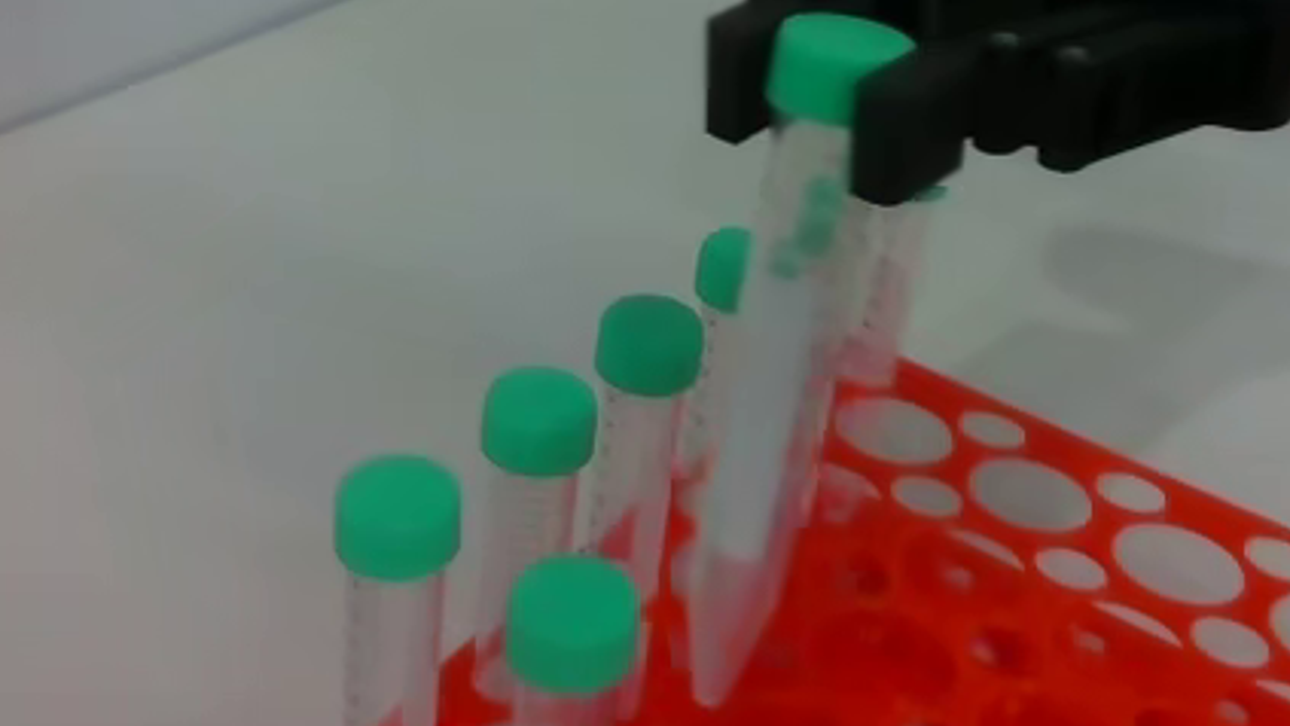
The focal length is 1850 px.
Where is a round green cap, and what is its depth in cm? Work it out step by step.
Location: (397, 517)
Opposite edges: (397, 456), (397, 581)
Size in the image = 581 - 456 = 125 px
Physical size ≈ 2.1 cm
Depth = focal length × physical size / size in the image = 1850 × 2.1 / 125 = 31.1 cm
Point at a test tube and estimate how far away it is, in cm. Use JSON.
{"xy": [571, 608], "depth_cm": 29.3}
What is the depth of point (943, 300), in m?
0.614
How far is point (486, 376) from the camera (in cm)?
54.6
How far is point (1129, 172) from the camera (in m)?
0.716
